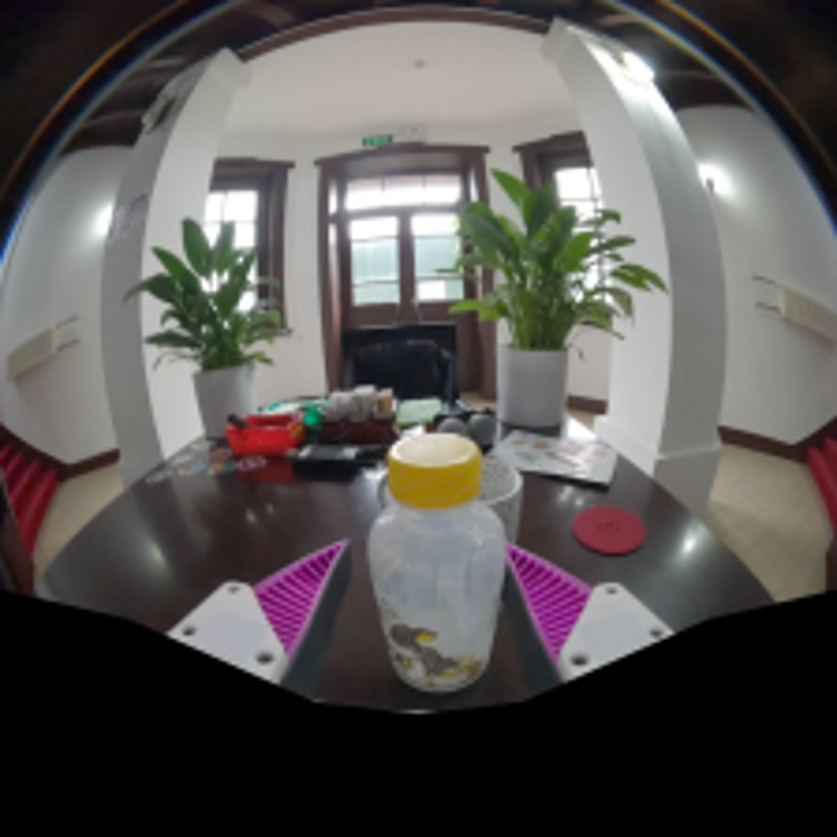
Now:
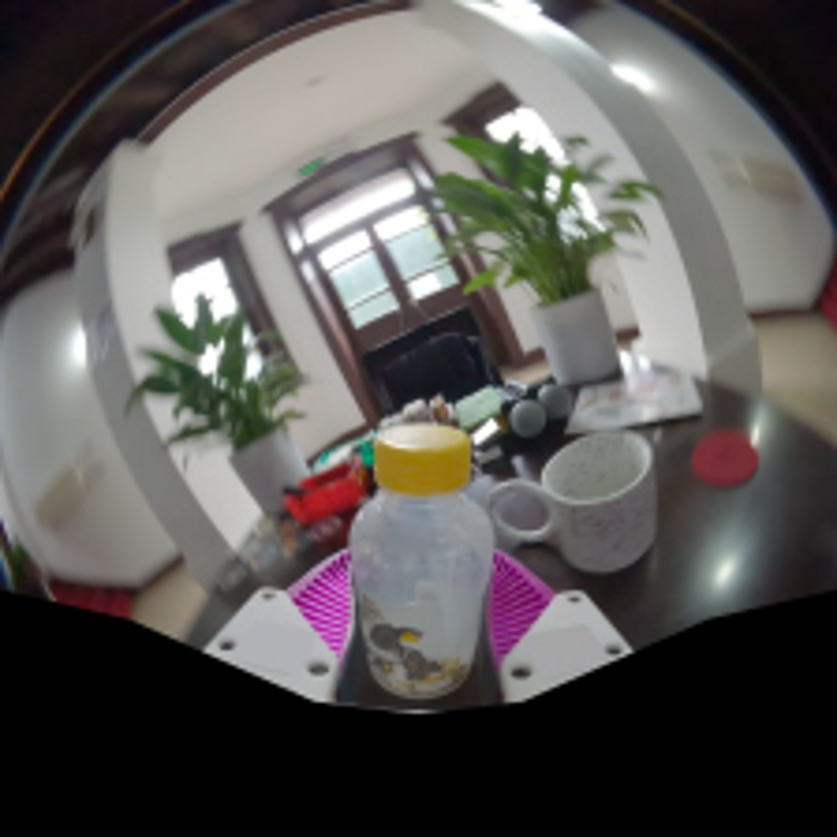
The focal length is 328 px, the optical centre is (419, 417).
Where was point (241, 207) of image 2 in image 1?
[297, 151]
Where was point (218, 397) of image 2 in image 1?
[205, 319]
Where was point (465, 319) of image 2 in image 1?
[448, 334]
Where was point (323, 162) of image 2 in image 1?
[390, 140]
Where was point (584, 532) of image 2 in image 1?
hidden
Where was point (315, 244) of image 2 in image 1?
[350, 213]
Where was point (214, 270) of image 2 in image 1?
[247, 201]
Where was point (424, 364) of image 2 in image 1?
[394, 359]
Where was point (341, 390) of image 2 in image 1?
[316, 356]
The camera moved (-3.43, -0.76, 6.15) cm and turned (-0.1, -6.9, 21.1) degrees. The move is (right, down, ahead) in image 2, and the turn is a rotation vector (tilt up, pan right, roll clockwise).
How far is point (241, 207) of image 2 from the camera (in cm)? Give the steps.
Match in image 1: (297, 151)
Lens distortion: too large to triangulate
Depth by eye ≈ 284.6 cm
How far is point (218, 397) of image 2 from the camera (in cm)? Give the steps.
Match in image 1: (205, 319)
Lens distortion: too large to triangulate
Depth by eye ≈ 55.7 cm
